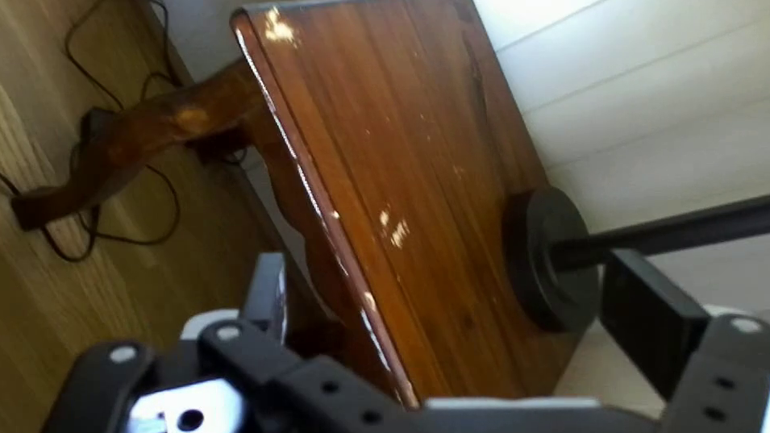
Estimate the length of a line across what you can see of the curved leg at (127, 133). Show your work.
Actual span ≈ 4.6 cm
Opposite edges: (117, 115), (144, 164)
Span in pixels = sqrt((144 - 117)^2 + (164 - 115)^2) = 56 px
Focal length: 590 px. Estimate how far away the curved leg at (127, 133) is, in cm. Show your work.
Depth = focal length * actual span / span in pixels = 590 * 4.6 / 56 = 48.5 cm
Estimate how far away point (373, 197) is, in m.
0.440
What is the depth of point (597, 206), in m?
0.683
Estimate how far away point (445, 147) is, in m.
0.534
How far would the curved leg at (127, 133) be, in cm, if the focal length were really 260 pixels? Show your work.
Depth = focal length * actual span / span in pixels = 260 * 4.6 / 56 = 21.4 cm
